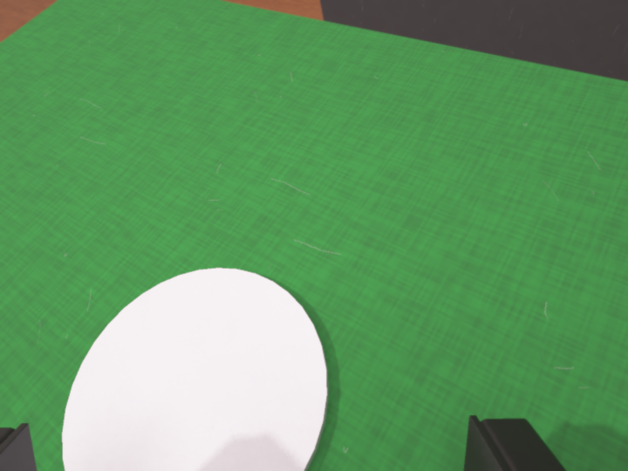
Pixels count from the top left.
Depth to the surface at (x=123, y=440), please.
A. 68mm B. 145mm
B
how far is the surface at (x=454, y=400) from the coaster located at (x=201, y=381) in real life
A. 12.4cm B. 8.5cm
B
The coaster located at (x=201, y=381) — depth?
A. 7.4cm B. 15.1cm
B
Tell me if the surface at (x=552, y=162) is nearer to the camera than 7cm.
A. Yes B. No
B
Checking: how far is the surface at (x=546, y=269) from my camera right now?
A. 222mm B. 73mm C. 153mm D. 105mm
C
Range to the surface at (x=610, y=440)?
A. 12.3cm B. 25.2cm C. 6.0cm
A
